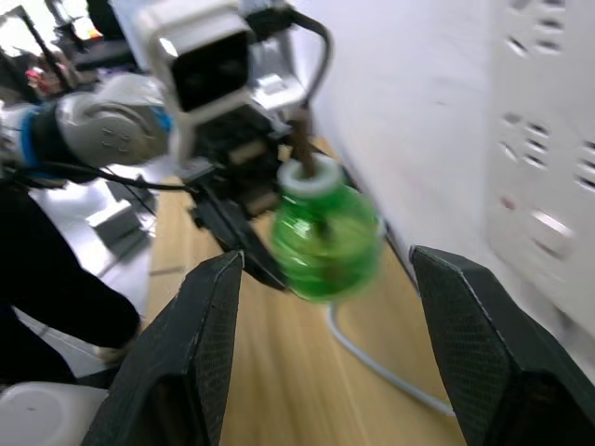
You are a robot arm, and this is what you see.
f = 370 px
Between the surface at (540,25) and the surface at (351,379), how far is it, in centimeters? Approximately 31.2 cm.
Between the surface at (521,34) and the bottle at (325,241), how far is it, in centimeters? Approximately 10.1 cm.
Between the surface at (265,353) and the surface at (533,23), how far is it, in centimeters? Approximately 34.8 cm.
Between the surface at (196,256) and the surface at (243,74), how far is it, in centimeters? Approximately 31.7 cm.
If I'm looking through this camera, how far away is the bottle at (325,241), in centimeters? The bottle at (325,241) sits about 12.7 cm away.
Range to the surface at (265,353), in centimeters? The depth is 37.8 cm.
